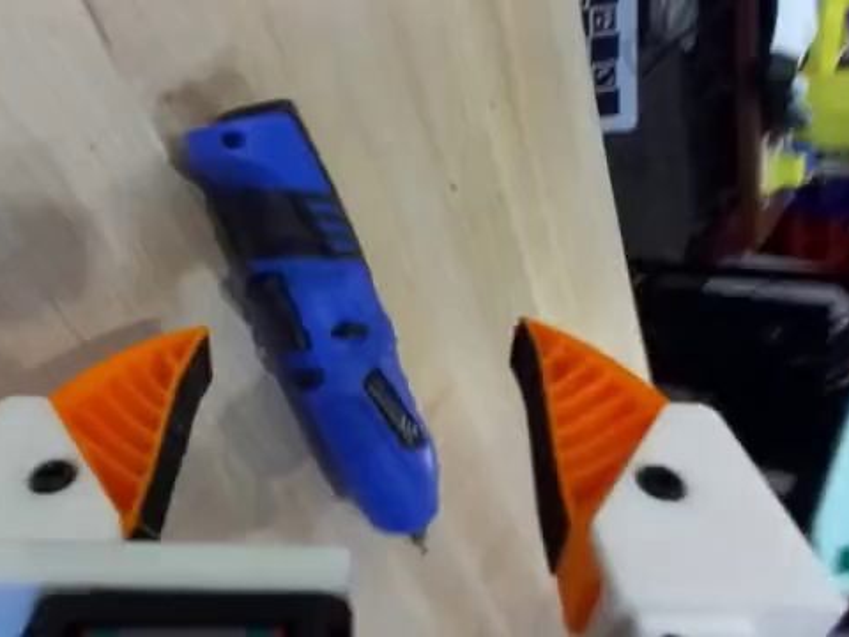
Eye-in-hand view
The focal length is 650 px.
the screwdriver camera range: 9.3 in
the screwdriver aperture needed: 2.0 in
